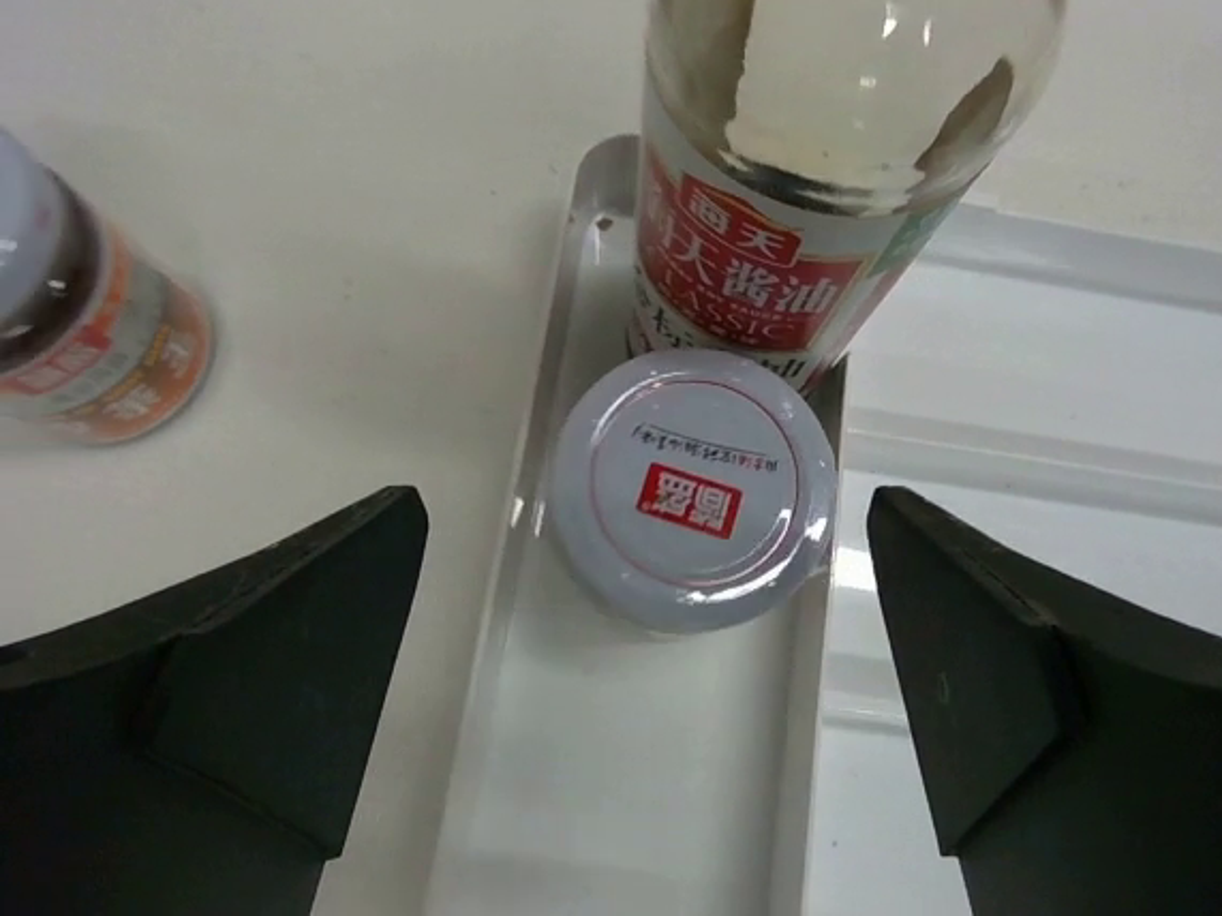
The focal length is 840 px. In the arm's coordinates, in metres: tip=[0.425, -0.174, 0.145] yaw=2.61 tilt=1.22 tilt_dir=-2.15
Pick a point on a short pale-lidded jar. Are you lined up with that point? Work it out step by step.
Short pale-lidded jar: at (692, 497)
Going straight down, the gripper lands at: (632, 534)
Gap right in the image ≈ 0.013 m
Gap up in the image ≈ 0.008 m
Image right, in the arm's axes = (cos(yaw), sin(yaw)) = (cos(2.61), sin(2.61)) = (-0.862, 0.507)
Image up, in the arm's axes = (-sin(yaw), cos(yaw)) = (-0.507, -0.862)
Move = gap right * image right + gap up * image up = 0.013 * (-0.862, 0.507) + 0.008 * (-0.507, -0.862) = (-0.015, 0.000) m
New position = tip + move = (0.425, -0.174) + (-0.015, 0.000) = (0.410, -0.174) m
Length of the move = sqrt((-0.015)^2 + 0.000^2) = 0.015 m
Lined up (within 0.02 m)? 0.015 < 0.02, so yes
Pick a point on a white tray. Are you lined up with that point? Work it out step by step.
White tray: at (484, 810)
Going straight down, the gripper lands at: (632, 534)
Gap right in the image ≈ -0.035 m
Gap up in the image ≈ -0.062 m
Image right, in the arm's axes = (cos(yaw), sin(yaw)) = (cos(2.61), sin(2.61)) = (-0.862, 0.507)
Image up, in the arm's axes = (-sin(yaw), cos(yaw)) = (-0.507, -0.862)
Move = gap right * image right + gap up * image up = -0.035 * (-0.862, 0.507) + (-0.062) * (-0.507, -0.862) = (0.062, 0.036) m
New position = tip + move = (0.425, -0.174) + (0.062, 0.036) = (0.487, -0.138) m
Length of the move = sqrt(0.062^2 + 0.036^2) = 0.072 m
Lined up (within 0.02 m)? 0.072 >= 0.02, so no
